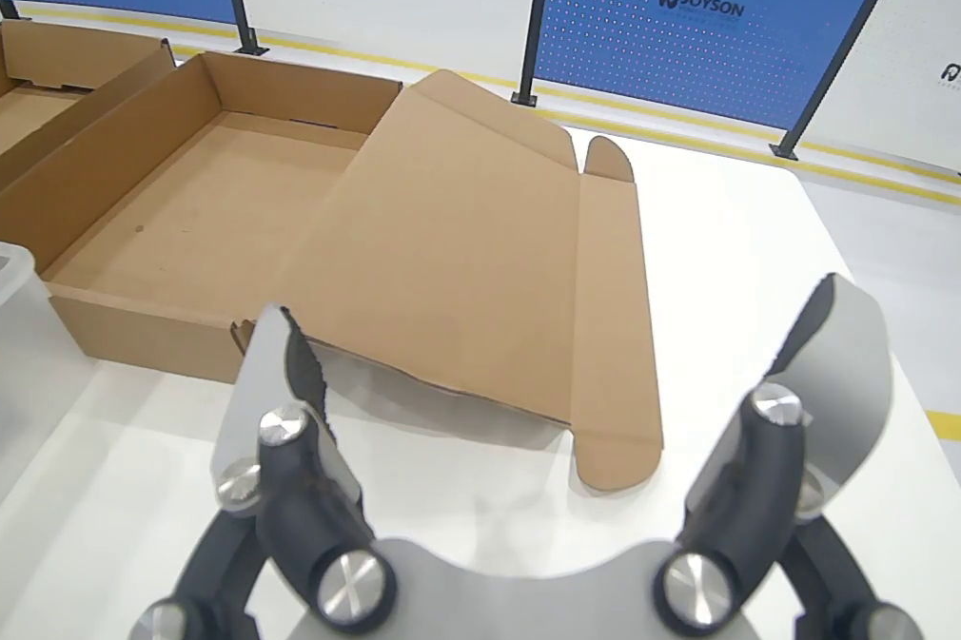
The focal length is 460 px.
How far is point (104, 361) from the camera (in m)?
0.283
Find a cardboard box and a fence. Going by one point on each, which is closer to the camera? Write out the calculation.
Cardboard box: at (447, 247), depth ≈ 33.6 cm
Fence: at (786, 3), depth ≈ 200.3 cm
Depths: 33.6 < 200.3
Closer to the camera: cardboard box
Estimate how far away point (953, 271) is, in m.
1.911
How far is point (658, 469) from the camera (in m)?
0.294
